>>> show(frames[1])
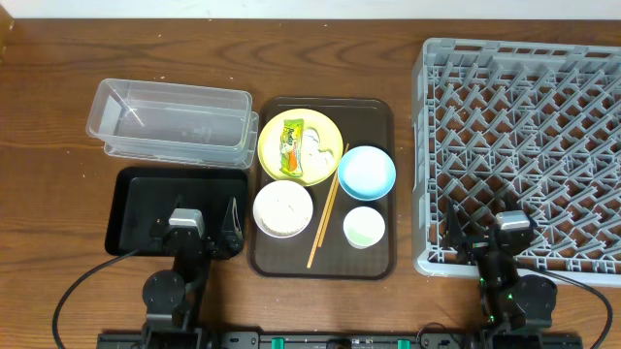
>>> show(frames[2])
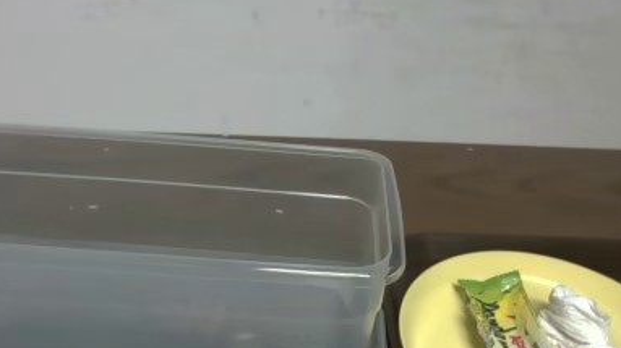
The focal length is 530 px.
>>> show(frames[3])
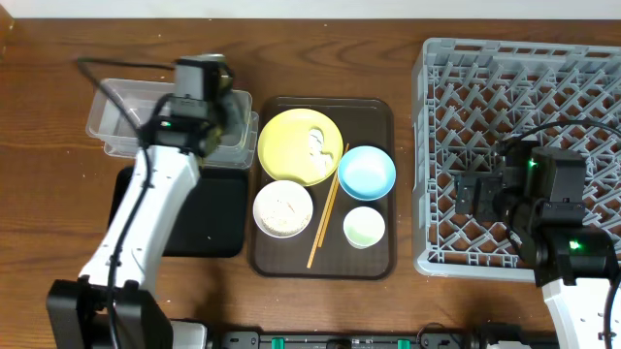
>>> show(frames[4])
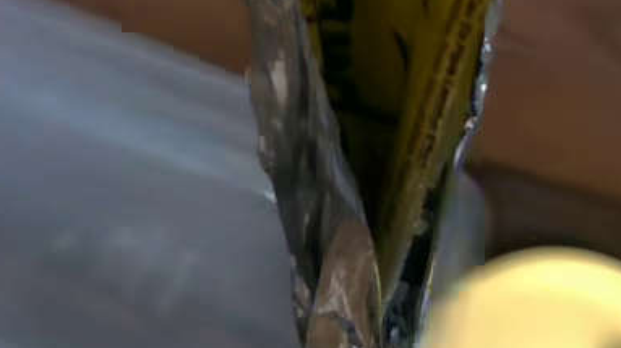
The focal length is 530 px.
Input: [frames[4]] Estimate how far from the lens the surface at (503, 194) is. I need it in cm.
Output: Its depth is about 28.6 centimeters.
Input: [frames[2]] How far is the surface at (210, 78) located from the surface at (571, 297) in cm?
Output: It comes to 40.9 centimeters.
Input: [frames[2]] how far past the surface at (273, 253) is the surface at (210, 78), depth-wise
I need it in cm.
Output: Roughly 17.4 centimeters.
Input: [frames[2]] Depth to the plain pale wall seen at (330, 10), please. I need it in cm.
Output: Approximately 54.8 centimeters.
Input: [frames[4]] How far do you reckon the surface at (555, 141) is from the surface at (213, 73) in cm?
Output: Around 19.8 centimeters.
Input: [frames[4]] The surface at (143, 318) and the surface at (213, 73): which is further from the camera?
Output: The surface at (213, 73) is deeper.
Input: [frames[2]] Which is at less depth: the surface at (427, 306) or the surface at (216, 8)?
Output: Should be the surface at (427, 306).
